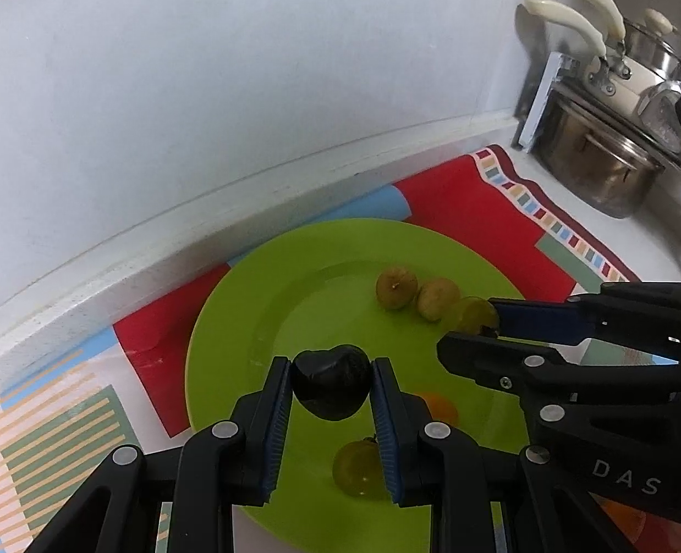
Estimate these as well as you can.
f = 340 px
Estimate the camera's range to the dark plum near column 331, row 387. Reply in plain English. 105 mm from the camera.
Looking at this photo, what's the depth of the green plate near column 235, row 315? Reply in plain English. Its depth is about 188 mm.
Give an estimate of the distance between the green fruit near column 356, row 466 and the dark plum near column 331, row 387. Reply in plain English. About 55 mm apart.
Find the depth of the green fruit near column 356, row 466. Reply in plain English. Around 131 mm.
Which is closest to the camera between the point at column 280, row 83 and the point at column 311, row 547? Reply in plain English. The point at column 311, row 547 is in front.
